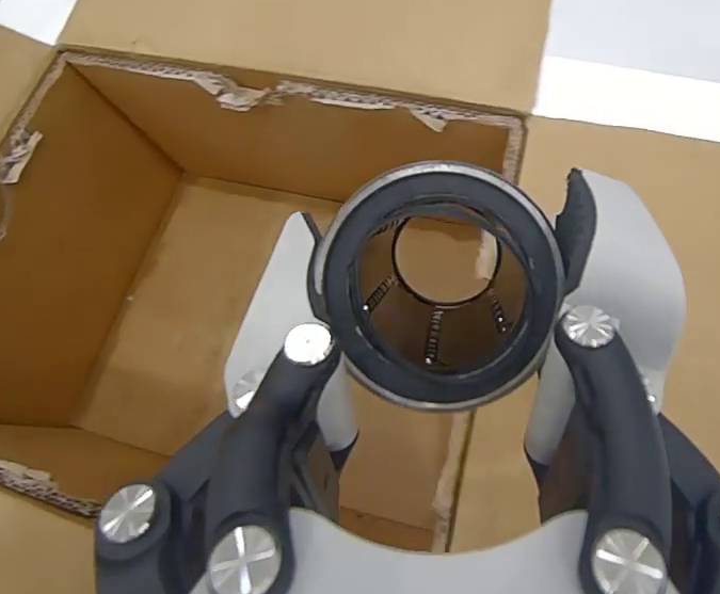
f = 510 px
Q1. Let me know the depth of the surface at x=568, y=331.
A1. 7.8 cm or so.

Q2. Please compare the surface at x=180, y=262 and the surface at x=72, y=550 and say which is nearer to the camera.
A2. the surface at x=72, y=550

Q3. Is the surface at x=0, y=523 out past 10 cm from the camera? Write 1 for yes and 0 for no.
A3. 1

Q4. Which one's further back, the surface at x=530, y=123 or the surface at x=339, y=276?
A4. I'd go with the surface at x=530, y=123.

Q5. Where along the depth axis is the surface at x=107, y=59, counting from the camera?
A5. About 32.6 cm from the camera.

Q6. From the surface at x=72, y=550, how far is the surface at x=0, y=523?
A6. Roughly 3.7 cm in a straight line.

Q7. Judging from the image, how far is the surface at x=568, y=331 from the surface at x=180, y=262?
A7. They're about 41.6 cm apart.

